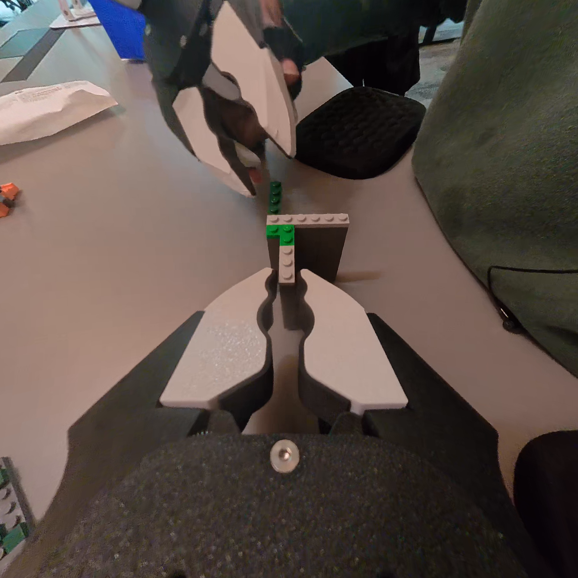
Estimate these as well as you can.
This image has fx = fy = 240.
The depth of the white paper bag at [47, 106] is 0.333m.
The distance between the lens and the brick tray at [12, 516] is 0.123m.
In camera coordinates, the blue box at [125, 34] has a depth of 0.462m.
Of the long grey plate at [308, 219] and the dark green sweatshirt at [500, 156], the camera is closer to the long grey plate.
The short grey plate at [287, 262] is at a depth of 0.125m.
